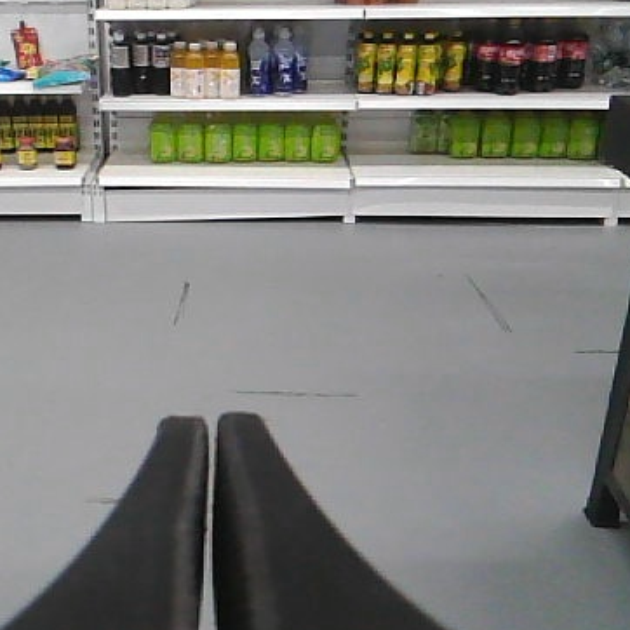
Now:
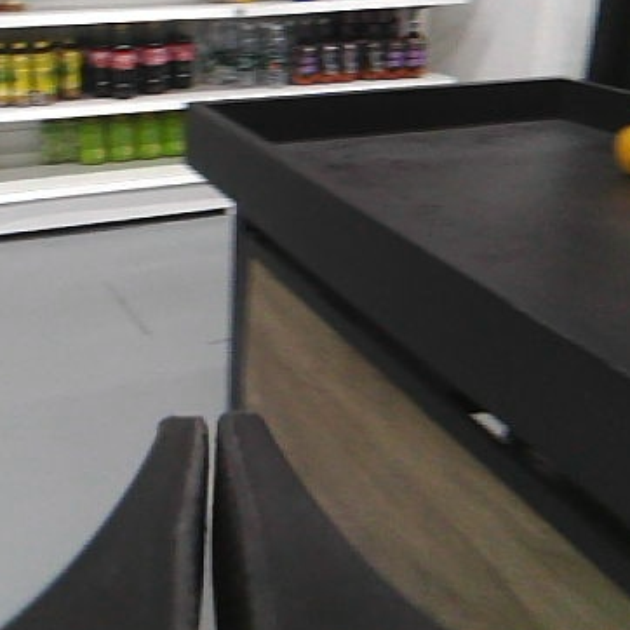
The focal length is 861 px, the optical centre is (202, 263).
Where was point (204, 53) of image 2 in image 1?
[600, 53]
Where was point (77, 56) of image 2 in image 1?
[463, 49]
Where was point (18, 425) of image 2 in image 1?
[375, 391]
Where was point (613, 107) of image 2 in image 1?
out of view
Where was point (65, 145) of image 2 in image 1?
[436, 136]
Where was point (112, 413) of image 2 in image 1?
[467, 398]
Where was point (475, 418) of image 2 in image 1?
out of view
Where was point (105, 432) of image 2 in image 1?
[459, 414]
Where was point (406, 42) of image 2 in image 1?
out of view
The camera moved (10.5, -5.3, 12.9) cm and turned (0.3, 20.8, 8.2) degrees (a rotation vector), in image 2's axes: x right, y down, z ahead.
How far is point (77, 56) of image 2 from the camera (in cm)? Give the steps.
Match in image 1: (463, 49)
Lens distortion: small
Without the rotation = (463, 49) rotated by (-0.3, -20.8, -8.2) degrees = (112, 49)
Disparity in x = 112 - 77 = 35 px
Pixels from centre = 112 - 202 = -90 px
Depth = (focal length · move right - pixels from centre · move ahead) / disparity = (861 · 10.5 - (-90) · 12.9) / 35 = (9040.5 - (-1161)) / 35 = 10201.5 / 35 = 291.5 cm
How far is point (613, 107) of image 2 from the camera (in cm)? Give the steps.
Match in image 1: out of view, so can't triangulate
Depth by eye ≈ 144.8 cm
